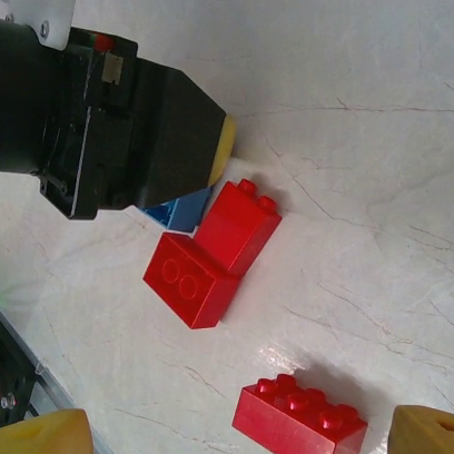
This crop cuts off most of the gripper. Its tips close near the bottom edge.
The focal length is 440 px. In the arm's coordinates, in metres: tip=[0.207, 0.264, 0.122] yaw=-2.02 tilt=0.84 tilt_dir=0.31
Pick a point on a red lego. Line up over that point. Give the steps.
Red lego: pixel (317, 435)
Spot straight below the gripper: (401, 374)
Gap right in the image: about -0.024 m
Gap up in the image: about -0.022 m
Image right, in the arm's axes = (cos(yaw), sin(yaw)) = (cos(-2.02), sin(-2.02)) = (-0.434, -0.901)
Image up, in the arm's axes = (-sin(yaw), cos(yaw)) = (0.901, -0.434)
Move = gap right * image right + gap up * image up = -0.024 * (-0.434, -0.901) + (-0.022) * (0.901, -0.434) = (-0.009, 0.031) m
Goal = tip + move = (0.207, 0.264) + (-0.009, 0.031) = (0.198, 0.295) m
Length of the move = sqrt((-0.009)^2 + 0.031^2) = 0.032 m
Lined up before moving (within 0.02 m)? 0.032 >= 0.02, so no
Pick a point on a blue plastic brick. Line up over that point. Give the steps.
Blue plastic brick: pixel (178, 215)
Spot straight below the gripper: (401, 374)
Gap right in the image: about -0.110 m
Gap up in the image: about 0.080 m
Image right, in the arm's axes = (cos(yaw), sin(yaw)) = (cos(-2.02), sin(-2.02)) = (-0.434, -0.901)
Image up, in the arm's axes = (-sin(yaw), cos(yaw)) = (0.901, -0.434)
Move = gap right * image right + gap up * image up = -0.110 * (-0.434, -0.901) + 0.080 * (0.901, -0.434) = (0.120, 0.064) m
Goal = tip + move = (0.207, 0.264) + (0.120, 0.064) = (0.327, 0.328) m
Length of the move = sqrt(0.120^2 + 0.064^2) = 0.136 m
Lined up before moving (within 0.02 m)? 0.136 >= 0.02, so no
